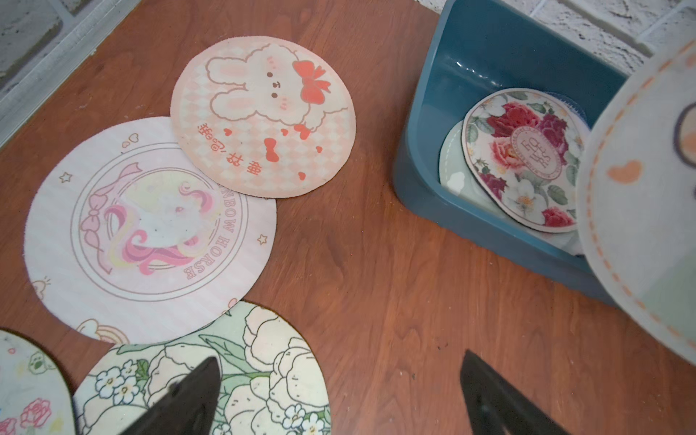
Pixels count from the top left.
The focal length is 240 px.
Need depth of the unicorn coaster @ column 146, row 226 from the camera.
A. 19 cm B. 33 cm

A

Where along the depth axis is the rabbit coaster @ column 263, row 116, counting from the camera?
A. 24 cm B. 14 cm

A

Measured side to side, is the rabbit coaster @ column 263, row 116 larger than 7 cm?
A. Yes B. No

A

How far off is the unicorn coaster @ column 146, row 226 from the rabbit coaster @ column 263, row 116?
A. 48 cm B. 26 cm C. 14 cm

C

